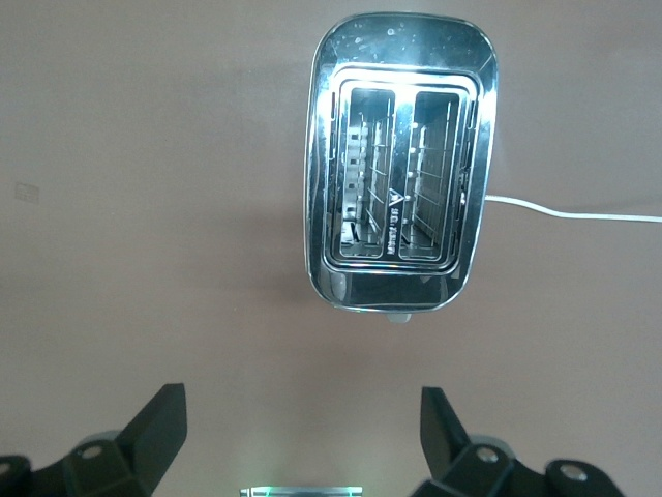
Seen from the camera, the point at (622, 338) lies further off than the point at (608, 54) by about 10.0 cm.
Seen from the camera, the point at (440, 326) lies further off than the point at (490, 35) by about 9.6 cm.
Straight-line distance, the point at (622, 338) to the point at (440, 326): 27.3 cm.
